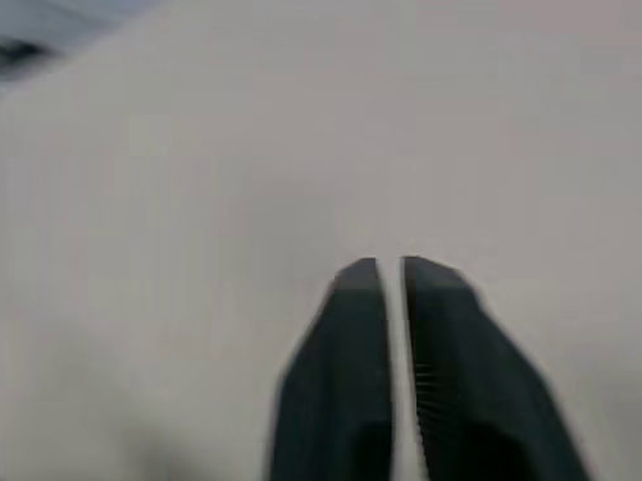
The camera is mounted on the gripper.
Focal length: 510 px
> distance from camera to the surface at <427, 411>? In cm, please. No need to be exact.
8 cm, roughly.
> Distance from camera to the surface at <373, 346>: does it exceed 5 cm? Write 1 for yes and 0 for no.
1
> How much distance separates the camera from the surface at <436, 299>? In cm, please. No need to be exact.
Maybe 8 cm.
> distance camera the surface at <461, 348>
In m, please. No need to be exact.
Estimated at 0.07 m.
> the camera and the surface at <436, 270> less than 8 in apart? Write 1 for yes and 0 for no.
1
